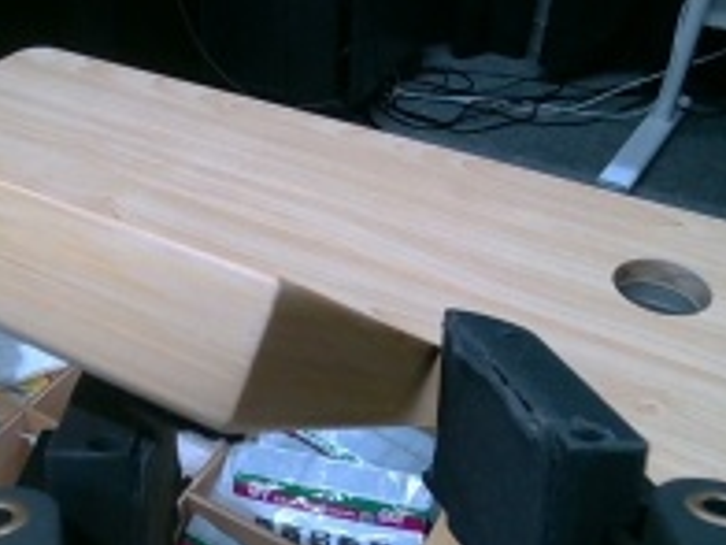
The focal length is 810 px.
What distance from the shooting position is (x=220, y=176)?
527 mm

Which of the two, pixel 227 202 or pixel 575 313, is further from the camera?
pixel 227 202

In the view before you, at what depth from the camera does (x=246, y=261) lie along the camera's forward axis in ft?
1.490

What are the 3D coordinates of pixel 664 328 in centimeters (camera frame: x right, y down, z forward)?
(14.9, 2.9, 43.0)

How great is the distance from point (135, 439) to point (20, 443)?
0.682 ft

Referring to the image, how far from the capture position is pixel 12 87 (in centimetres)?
62.5

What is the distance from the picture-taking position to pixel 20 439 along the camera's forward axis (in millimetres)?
253

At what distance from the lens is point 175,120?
0.588m

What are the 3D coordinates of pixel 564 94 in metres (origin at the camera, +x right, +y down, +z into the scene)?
(0.528, -0.474, 2.292)

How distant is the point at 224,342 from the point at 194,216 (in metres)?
0.431

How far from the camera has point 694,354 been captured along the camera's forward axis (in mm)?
416

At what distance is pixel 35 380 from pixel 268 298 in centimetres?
25.2

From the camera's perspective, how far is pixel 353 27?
1.949m

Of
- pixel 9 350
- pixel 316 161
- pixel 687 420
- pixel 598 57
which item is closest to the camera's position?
pixel 9 350

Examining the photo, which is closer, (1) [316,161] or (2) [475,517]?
(2) [475,517]

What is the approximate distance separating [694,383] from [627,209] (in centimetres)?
15.0

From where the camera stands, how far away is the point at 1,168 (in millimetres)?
523

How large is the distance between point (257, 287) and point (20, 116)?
58.5 cm

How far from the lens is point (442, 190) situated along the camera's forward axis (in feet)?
1.726

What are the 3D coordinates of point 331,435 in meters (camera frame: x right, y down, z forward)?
(-0.011, 0.053, 0.261)

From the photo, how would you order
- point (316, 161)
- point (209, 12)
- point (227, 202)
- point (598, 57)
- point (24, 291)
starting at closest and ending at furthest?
point (24, 291), point (227, 202), point (316, 161), point (209, 12), point (598, 57)

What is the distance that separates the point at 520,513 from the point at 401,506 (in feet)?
0.540
